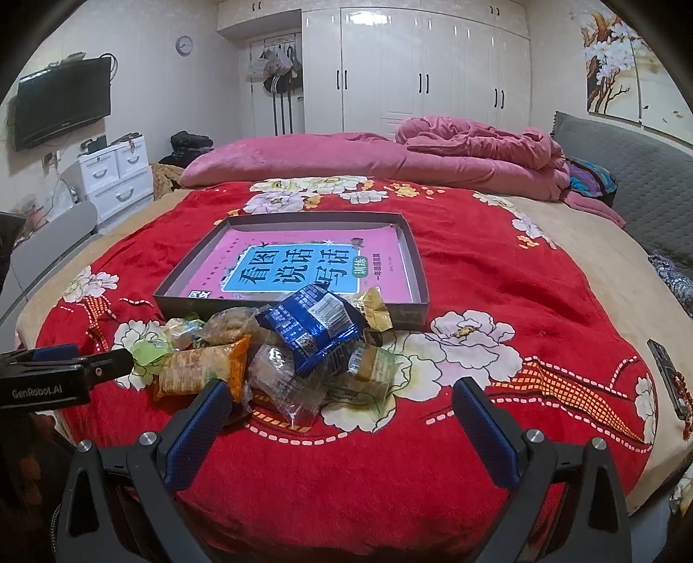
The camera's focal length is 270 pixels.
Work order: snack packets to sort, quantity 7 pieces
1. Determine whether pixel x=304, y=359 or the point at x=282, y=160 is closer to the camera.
Pixel x=304, y=359.
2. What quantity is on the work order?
7 pieces
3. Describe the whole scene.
A bedroom has a large bed with a floral cover, folded pink bedding at the far side and a grey padded headboard on the right. White wardrobes line the back wall, and a television hangs on the left above a white chest of drawers. In the foreground, dark gripper jaws face a heap of packets and a box with Chinese writing.
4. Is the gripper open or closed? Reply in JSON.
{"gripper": "open"}
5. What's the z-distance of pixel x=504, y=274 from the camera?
30.6 cm.
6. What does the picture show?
A robotic gripper is in front of a bed where a pile of packets lies beside a shallow box.
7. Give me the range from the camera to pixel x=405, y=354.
22.7 cm.
